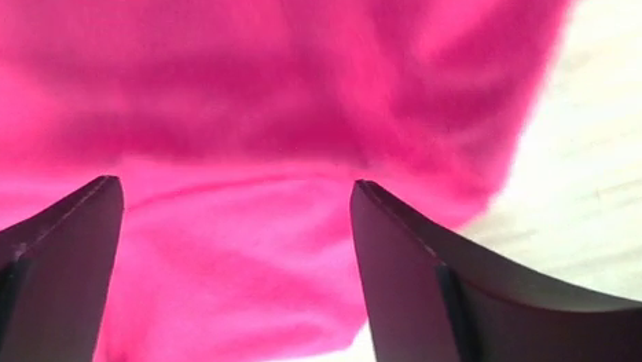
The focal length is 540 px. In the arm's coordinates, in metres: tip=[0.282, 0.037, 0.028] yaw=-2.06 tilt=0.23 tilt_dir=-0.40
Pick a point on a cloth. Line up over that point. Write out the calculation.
Cloth: pixel (242, 4)
Going straight down, the gripper lands at: (234, 148)
Offset right in the picture ≈ 0.003 m
Offset up in the picture ≈ 0.046 m
Picture right, in the arm's axes = (cos(yaw), sin(yaw)) = (cos(-2.06), sin(-2.06)) = (-0.470, -0.883)
Picture up, in the arm's axes = (-sin(yaw), cos(yaw)) = (0.883, -0.470)
Move = offset right × picture right + offset up × picture up = 0.003 × (-0.470, -0.883) + 0.046 × (0.883, -0.470) = (0.039, -0.024) m
New position = tip + move = (0.282, 0.037) + (0.039, -0.024) = (0.321, 0.013) m
Distance to move = √(0.039² + (-0.024)²) = 0.046 m
Already lined up (within 0.02 m)? 0.046 ≥ 0.02, so no
